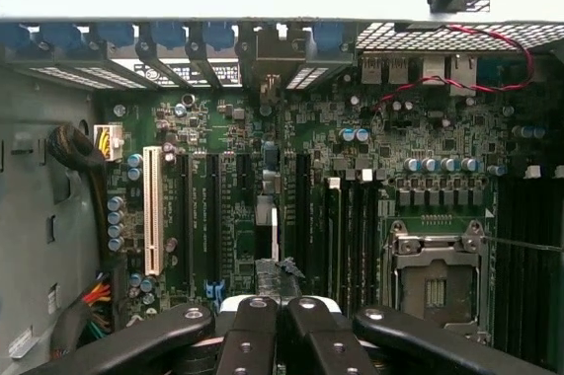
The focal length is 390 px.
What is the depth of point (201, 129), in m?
0.27
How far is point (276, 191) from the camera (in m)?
0.20
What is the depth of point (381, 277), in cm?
27.2
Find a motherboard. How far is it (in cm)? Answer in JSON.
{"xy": [329, 177], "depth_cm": 27.1}
